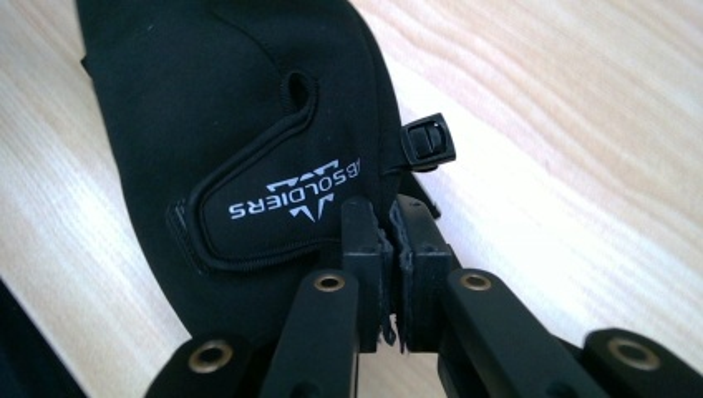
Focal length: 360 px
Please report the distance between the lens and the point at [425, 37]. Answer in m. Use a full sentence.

The point at [425, 37] sits 0.206 m from the camera.

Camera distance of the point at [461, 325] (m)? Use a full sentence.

The point at [461, 325] appears at a camera distance of 0.063 m.

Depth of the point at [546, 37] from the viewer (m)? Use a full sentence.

From the look of it, the point at [546, 37] is 0.208 m from the camera.

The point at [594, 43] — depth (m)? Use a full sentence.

The depth of the point at [594, 43] is 0.208 m.

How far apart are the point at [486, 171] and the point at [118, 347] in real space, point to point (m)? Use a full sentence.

Between the point at [486, 171] and the point at [118, 347], the distance is 0.186 m.

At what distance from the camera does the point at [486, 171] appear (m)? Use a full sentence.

The distance from the camera to the point at [486, 171] comes out to 0.182 m.

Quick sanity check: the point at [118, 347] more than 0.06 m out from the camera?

Yep

